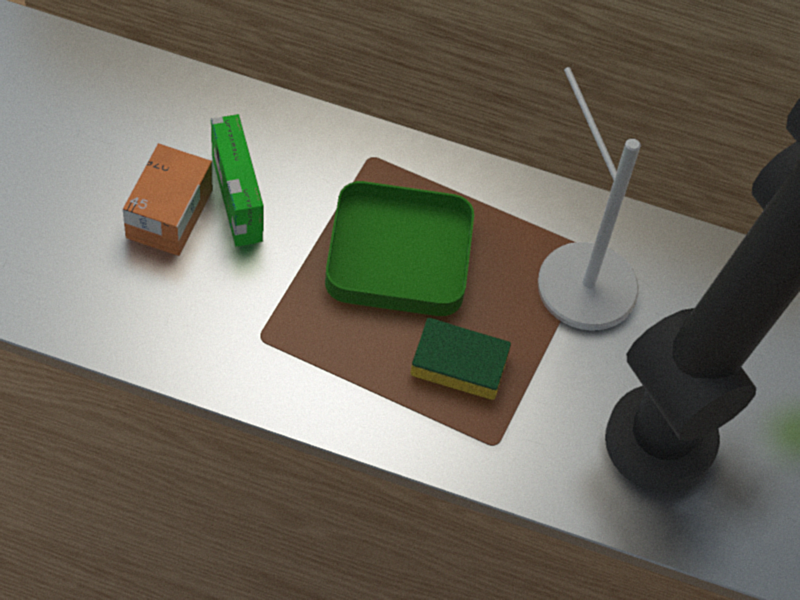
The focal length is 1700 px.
### From where this photo was taken, how far away is pixel (x=385, y=23), in meters?
2.66

### Has the box at (x=168, y=199) got more than 1 metre of space between it and the camera?
Yes

### depth of pixel (x=293, y=581)
I need it in meters.
2.72

### quick q: the sponge at (x=460, y=358) under 1.5 metres from the cam?
No

